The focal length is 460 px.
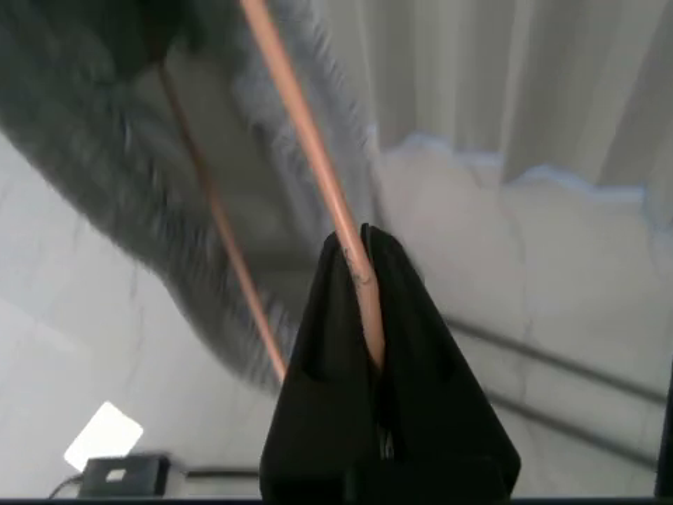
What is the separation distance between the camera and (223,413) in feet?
3.87

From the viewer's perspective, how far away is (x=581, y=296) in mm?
1164

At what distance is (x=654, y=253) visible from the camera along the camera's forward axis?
3.897 ft

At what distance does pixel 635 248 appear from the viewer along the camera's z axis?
120.4cm

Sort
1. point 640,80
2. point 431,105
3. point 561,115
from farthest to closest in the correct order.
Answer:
1. point 431,105
2. point 561,115
3. point 640,80

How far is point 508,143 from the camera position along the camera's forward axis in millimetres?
1290

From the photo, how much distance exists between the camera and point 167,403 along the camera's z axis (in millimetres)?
1219

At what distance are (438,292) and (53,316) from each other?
1206 mm

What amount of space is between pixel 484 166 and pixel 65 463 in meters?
1.46

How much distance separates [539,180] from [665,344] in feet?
1.80

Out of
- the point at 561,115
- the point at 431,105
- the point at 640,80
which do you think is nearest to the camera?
the point at 640,80

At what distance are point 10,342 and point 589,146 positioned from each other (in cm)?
180.0

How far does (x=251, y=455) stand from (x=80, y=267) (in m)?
0.92

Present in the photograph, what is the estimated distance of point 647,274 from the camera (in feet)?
3.82

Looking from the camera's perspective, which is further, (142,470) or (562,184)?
(562,184)

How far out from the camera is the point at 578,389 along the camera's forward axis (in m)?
1.05

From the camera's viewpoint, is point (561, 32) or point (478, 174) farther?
point (478, 174)

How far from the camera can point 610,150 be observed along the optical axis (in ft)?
3.90

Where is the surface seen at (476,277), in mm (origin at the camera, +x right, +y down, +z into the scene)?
(378, 67, 1247)

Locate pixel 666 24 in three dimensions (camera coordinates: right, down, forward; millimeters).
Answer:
(656, -453, 914)

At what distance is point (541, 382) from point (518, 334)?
0.411 feet

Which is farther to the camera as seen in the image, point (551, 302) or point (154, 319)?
point (154, 319)

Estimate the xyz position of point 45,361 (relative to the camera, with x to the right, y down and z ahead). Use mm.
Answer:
(-879, 329, 1326)
